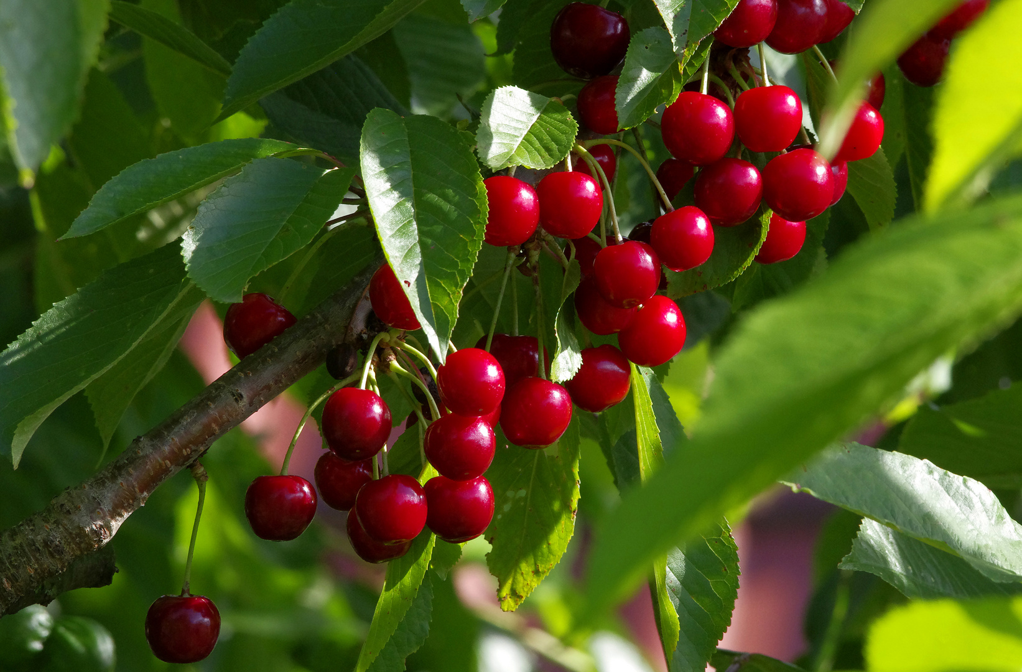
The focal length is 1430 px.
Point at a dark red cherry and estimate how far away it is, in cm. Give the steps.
Pixel: (182, 628)
Opposite edges: (145, 634), (219, 621)
Size in pixels = sqrt((219 - 145)**2 + (634 - 621)**2) = 75 px
Real size ~ 2.3 cm
Distance = focal length * real size / size in pixels = 1430 * 2.3 / 75 = 43.9 cm
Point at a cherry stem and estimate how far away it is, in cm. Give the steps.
Pixel: (198, 516)
Opposite edges: (185, 597), (201, 465)
Size in pixels = sqrt((201 - 185)**2 + (597 - 465)**2) = 133 px
Real size ~ 3.9 cm
Distance = focal length * real size / size in pixels = 1430 * 3.9 / 133 = 41.9 cm
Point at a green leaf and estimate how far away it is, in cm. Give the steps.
Pixel: (425, 212)
Opposite edges: (407, 117), (441, 359)
Size in pixels = sqrt((441 - 407)**2 + (359 - 117)**2) = 244 px
Real size ~ 6.5 cm
Distance = focal length * real size / size in pixels = 1430 * 6.5 / 244 = 38.1 cm
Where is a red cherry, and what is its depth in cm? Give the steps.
Pixel: (535, 412)
Opposite edges: (508, 438), (563, 387)
Size in pixels = sqrt((563 - 508)**2 + (438 - 387)**2) = 75 px
Real size ~ 2.2 cm
Distance = focal length * real size / size in pixels = 1430 * 2.2 / 75 = 41.9 cm
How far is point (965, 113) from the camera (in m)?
0.255
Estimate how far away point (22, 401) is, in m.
0.402
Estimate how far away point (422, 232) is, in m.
0.376
